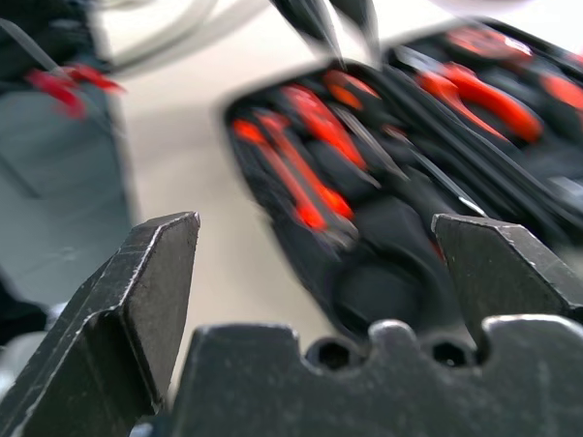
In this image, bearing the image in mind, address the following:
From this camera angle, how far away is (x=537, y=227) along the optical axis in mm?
215

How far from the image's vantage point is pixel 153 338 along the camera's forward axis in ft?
0.218

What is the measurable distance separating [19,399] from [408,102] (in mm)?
293

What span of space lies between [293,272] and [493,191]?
5.21 inches

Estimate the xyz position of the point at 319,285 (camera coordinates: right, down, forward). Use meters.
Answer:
(0.015, 0.037, 0.212)

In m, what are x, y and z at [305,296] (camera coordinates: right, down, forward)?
(0.008, 0.045, 0.222)

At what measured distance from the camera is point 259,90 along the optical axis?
0.323m

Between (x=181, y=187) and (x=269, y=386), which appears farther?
(x=181, y=187)

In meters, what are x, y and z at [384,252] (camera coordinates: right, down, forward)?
(0.054, 0.020, 0.220)

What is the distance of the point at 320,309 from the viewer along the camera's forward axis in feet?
0.694

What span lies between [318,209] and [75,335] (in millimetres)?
197

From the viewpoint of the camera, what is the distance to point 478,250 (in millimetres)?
82

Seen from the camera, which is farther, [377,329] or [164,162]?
[164,162]

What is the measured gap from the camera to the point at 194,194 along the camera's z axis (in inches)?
11.16

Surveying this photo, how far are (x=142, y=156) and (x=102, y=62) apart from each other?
18.8 centimetres

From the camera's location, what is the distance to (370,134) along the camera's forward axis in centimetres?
28.1

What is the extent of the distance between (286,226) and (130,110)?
224mm

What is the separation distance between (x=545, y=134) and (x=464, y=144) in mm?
58

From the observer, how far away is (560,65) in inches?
12.17

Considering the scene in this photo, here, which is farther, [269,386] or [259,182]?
[259,182]

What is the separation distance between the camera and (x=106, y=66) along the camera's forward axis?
42.1cm

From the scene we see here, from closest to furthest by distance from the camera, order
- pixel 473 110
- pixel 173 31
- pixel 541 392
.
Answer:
pixel 541 392 → pixel 473 110 → pixel 173 31

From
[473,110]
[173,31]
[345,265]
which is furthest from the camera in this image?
[173,31]
